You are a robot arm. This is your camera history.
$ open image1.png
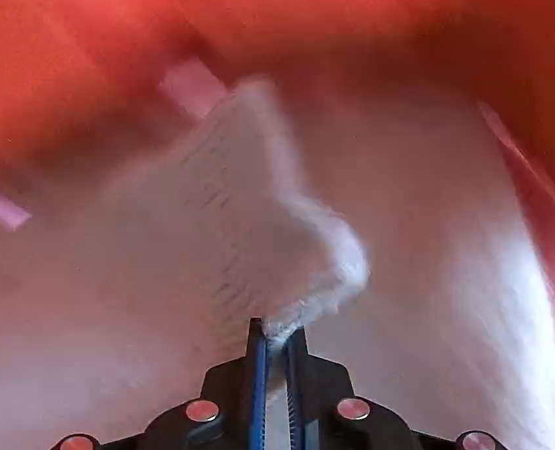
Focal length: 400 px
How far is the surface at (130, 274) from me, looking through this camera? 18 centimeters.
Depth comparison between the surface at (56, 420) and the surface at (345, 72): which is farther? The surface at (345, 72).
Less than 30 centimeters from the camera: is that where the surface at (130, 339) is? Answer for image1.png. Yep.
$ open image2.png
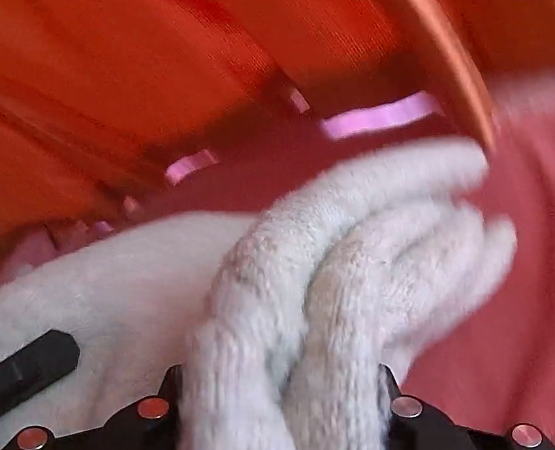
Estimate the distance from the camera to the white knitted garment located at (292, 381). 9 centimeters.
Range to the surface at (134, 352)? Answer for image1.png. 15 centimeters.
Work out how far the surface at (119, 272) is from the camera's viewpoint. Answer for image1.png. 18 centimeters.
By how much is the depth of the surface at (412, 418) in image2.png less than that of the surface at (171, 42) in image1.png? 16 centimeters.
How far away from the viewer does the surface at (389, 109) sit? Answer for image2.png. 43 centimeters.
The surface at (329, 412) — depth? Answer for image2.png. 8 centimeters.
